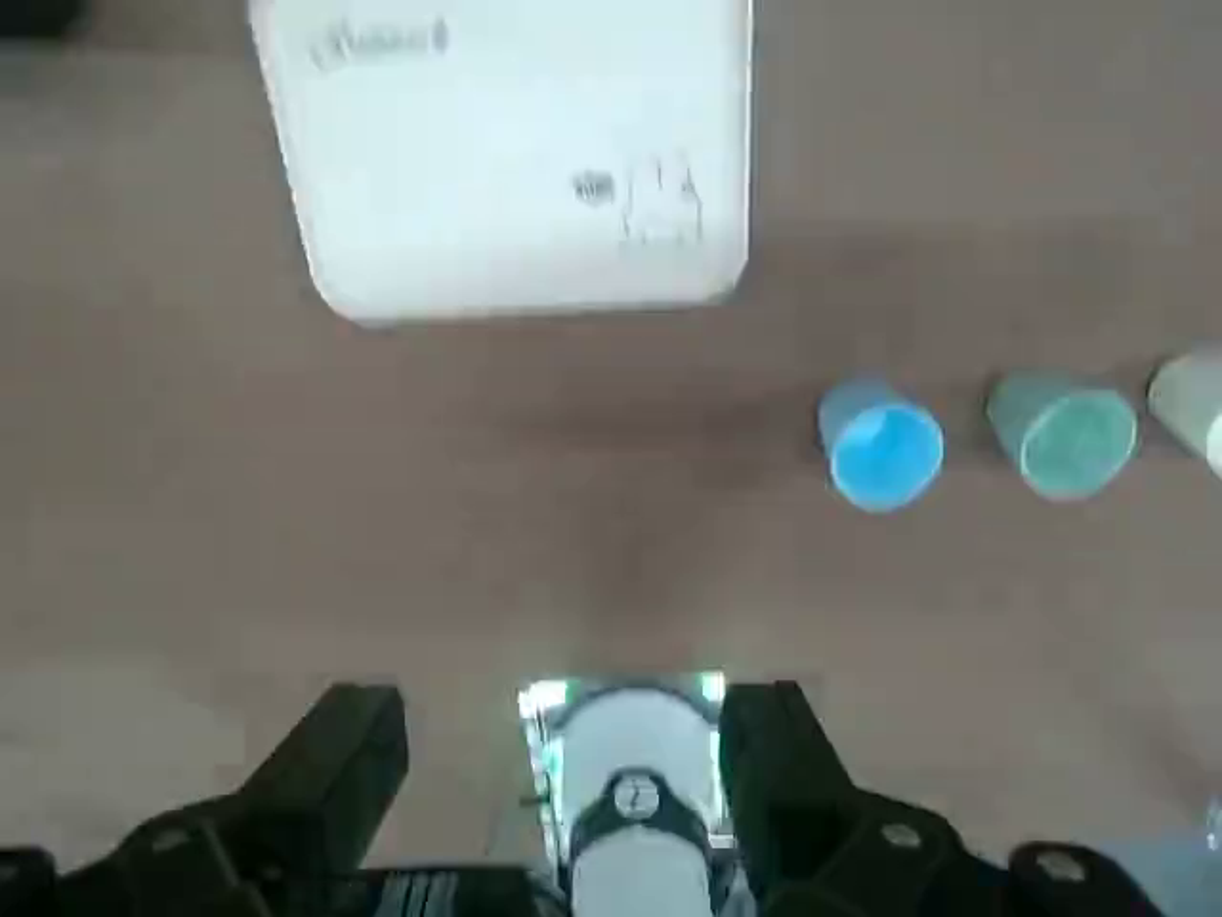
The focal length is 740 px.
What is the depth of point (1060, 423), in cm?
52.3
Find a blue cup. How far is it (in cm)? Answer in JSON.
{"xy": [879, 442], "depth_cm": 52.5}
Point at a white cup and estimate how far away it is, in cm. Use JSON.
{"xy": [1192, 407], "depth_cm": 52.1}
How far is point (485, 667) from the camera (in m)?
0.690
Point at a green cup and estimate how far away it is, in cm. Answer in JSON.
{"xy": [1060, 434], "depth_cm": 53.0}
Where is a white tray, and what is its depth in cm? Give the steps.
Location: (478, 184)
Opposite edges: (283, 162), (751, 162)
Size in pixels = 751 − 283 = 468 px
Actual size ≈ 31.5 cm
Distance = focal length × actual size / size in pixels = 740 × 31.5 / 468 = 49.8 cm
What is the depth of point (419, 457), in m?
0.593
